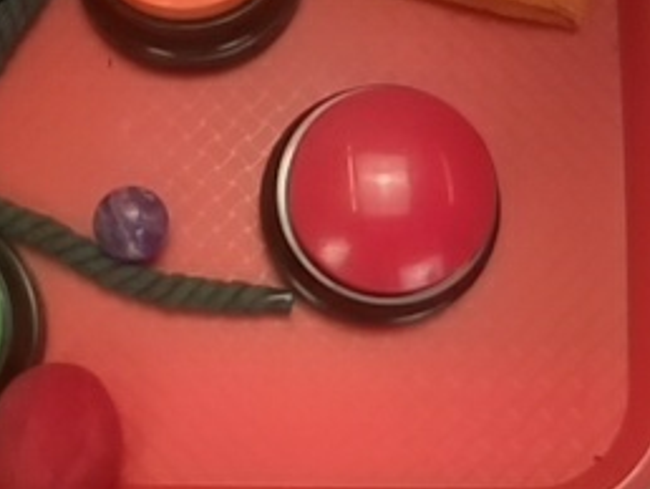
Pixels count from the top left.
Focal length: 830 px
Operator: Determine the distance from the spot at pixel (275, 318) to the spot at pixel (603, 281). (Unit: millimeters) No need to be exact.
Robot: 128
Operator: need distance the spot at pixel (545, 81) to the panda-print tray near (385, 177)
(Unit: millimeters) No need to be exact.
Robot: No panda-print tray in this image
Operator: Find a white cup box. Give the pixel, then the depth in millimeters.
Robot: Not visible
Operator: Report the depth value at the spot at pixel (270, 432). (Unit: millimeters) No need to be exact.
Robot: 302
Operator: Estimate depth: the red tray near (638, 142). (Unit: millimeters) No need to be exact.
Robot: 334
